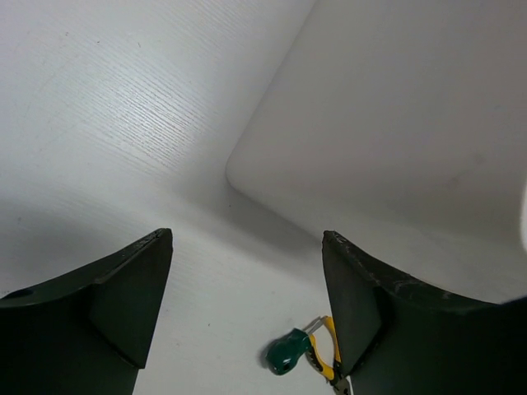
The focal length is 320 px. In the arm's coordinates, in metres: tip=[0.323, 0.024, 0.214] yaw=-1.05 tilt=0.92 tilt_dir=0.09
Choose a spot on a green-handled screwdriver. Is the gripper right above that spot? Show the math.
Green-handled screwdriver: at (286, 350)
Spot straight below the gripper: (158, 204)
Error right in the image ≈ 0.141 m
Error up in the image ≈ -0.182 m
Image right, in the arm's axes = (cos(yaw), sin(yaw)) = (cos(-1.05), sin(-1.05)) = (0.498, -0.867)
Image up, in the arm's axes = (-sin(yaw), cos(yaw)) = (0.867, 0.498)
Move = error right × image right + error up × image up = 0.141 × (0.498, -0.867) + (-0.182) × (0.867, 0.498) = (-0.088, -0.213) m
New position = tip + move = (0.323, 0.024) + (-0.088, -0.213) = (0.235, -0.189) m
Distance to move = √((-0.088)² + (-0.213)²) = 0.230 m
Lined up (within 0.02 m)? 0.230 ≥ 0.02, so no
